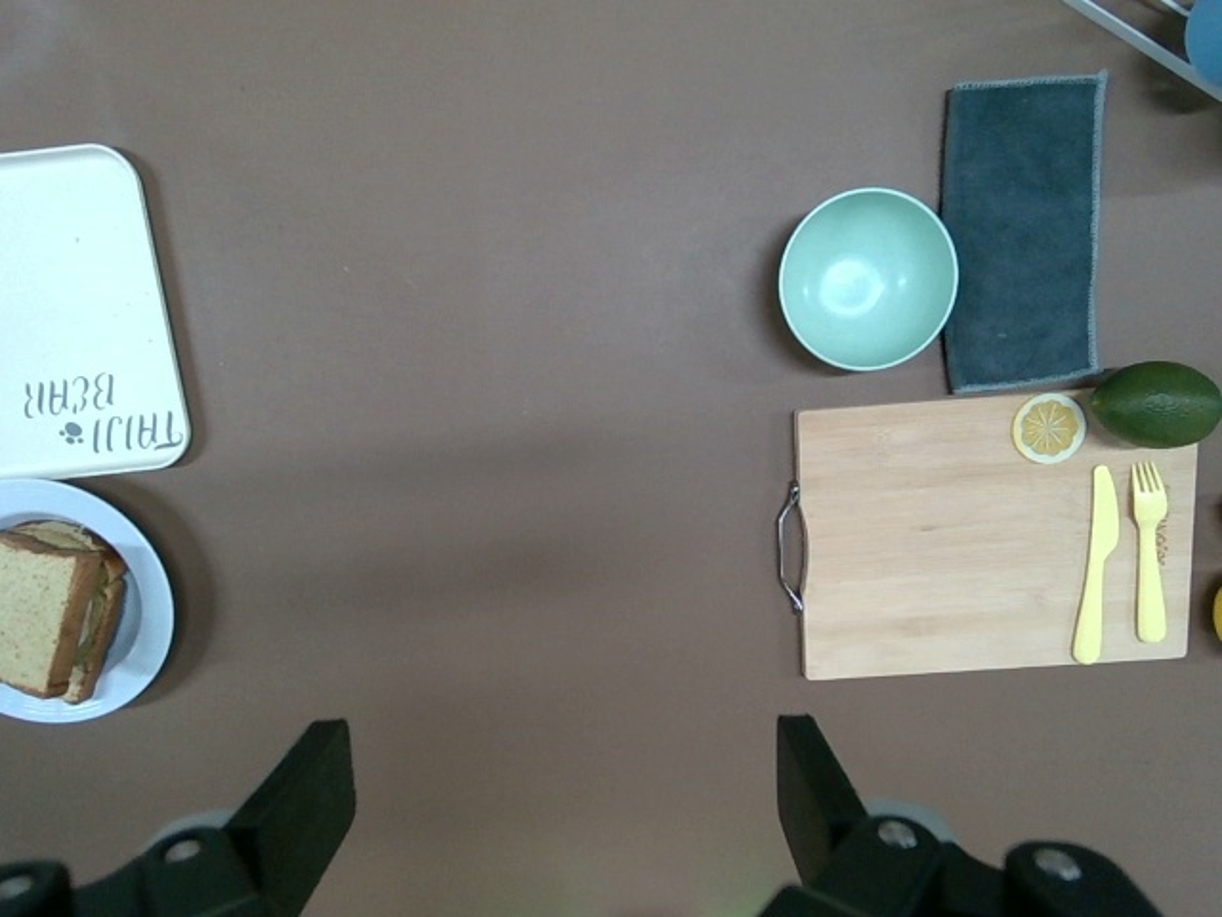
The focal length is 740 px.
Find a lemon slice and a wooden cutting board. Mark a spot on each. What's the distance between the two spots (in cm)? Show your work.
Lemon slice: at (1051, 425), depth ≈ 59.9 cm
Wooden cutting board: at (948, 539), depth ≈ 62.0 cm
Offset across the image ≈ 12.2 cm
Depth offset = 62.0 - 59.9 = 2.1 cm
Distance = sqrt(offset across the image^2 + depth offset^2) = sqrt(12.2^2 + 2.1^2) = 12.4 cm
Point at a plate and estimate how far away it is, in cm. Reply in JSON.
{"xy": [138, 654], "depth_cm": 63.9}
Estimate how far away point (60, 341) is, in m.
0.62
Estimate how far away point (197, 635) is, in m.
0.67
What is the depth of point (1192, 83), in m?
0.57
